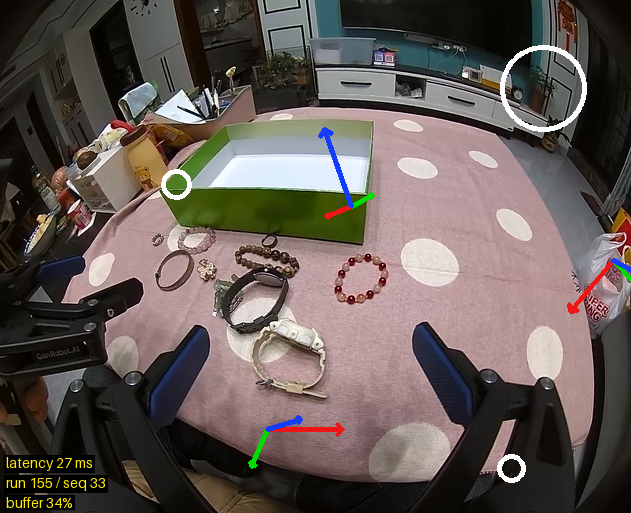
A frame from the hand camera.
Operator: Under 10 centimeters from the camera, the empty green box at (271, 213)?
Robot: no
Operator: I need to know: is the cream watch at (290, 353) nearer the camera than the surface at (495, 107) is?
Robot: yes
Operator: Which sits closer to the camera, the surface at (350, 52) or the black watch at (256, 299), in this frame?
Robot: the black watch at (256, 299)
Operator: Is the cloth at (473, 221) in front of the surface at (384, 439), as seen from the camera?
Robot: no
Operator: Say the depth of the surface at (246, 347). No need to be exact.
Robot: 22 centimeters
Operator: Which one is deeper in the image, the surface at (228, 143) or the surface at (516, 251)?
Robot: the surface at (228, 143)
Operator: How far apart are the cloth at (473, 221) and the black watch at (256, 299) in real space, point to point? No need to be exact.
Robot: 31 centimeters
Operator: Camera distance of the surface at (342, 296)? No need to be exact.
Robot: 24 centimeters
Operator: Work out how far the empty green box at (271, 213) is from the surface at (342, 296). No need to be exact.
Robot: 12 centimeters
